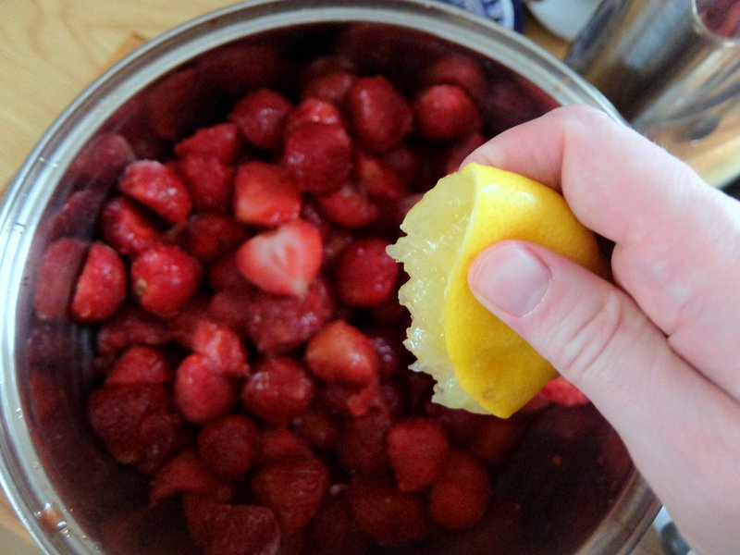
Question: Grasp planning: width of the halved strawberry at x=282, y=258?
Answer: 3.0 cm.

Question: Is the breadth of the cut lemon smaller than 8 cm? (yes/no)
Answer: Yes.

